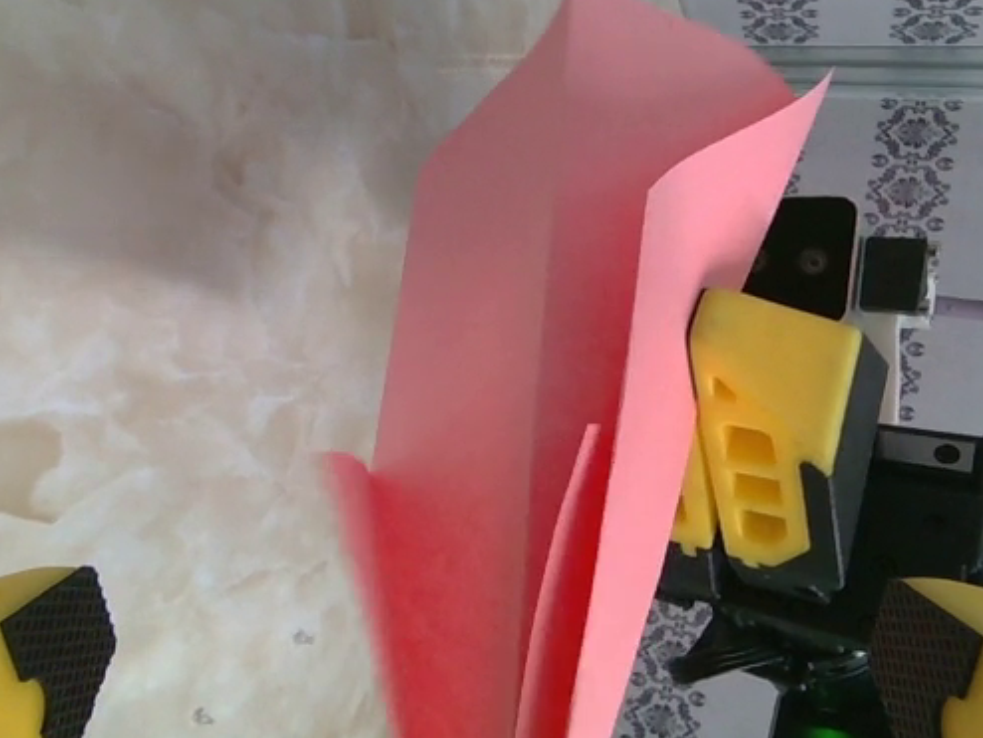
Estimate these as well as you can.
[request] To have my jaws aim straight at the paper near x=530, y=201, which way in my camera view: up or down?
[reply] up
[request] What is the remaining forward travel for the fingers to reach the paper near x=530, y=201 in cm?
[reply] ~7.8 cm
[request] How far apart sideways are the gripper tips and the paper near x=530, y=201, and in what direction in cm?
[reply] 0.7 cm to the right
